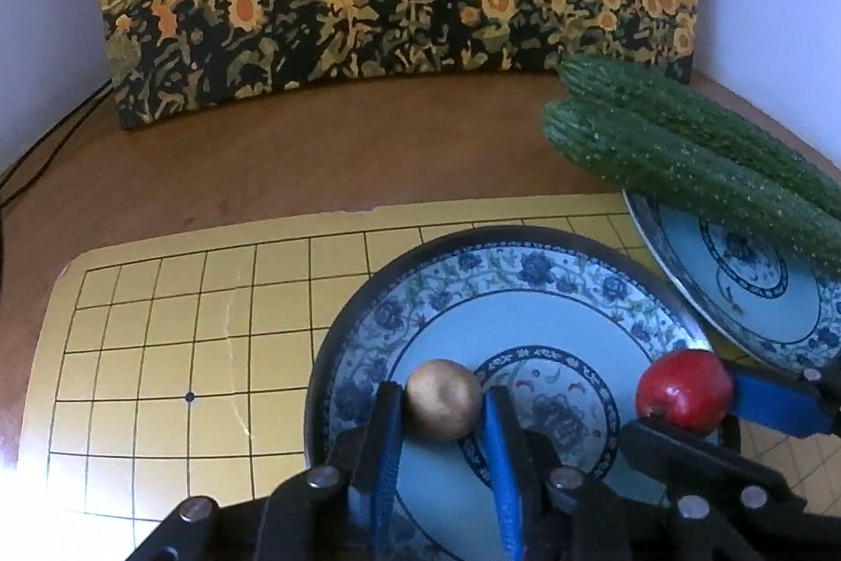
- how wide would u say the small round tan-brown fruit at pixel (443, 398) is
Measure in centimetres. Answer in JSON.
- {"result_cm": 2.1}
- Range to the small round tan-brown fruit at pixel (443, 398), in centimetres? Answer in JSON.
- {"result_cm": 11.0}
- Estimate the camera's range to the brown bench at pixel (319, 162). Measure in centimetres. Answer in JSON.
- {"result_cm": 20.4}
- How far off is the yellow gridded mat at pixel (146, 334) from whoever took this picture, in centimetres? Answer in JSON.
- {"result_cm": 13.5}
